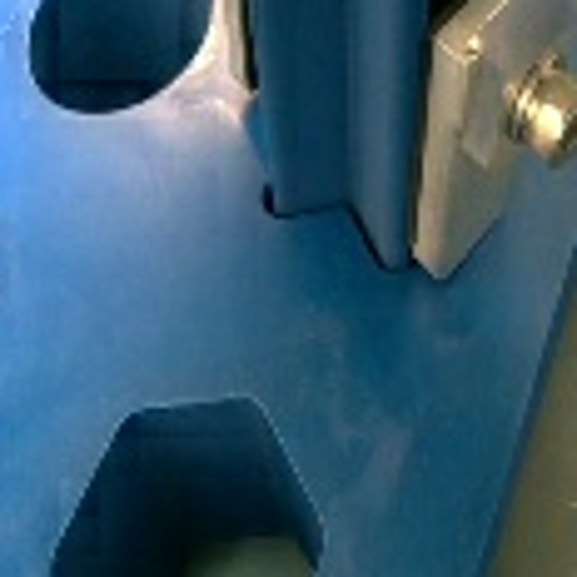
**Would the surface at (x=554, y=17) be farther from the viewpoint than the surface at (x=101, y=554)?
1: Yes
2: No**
2

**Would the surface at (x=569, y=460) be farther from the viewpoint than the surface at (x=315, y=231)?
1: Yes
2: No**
1

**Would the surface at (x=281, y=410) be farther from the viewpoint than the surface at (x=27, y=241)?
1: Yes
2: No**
2

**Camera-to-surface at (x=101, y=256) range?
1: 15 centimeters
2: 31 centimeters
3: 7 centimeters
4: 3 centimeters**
1

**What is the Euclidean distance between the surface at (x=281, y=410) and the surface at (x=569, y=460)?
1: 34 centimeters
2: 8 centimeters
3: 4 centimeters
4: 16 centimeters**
2

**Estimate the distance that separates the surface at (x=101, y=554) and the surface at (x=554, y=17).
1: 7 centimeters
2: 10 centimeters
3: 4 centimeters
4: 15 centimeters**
2

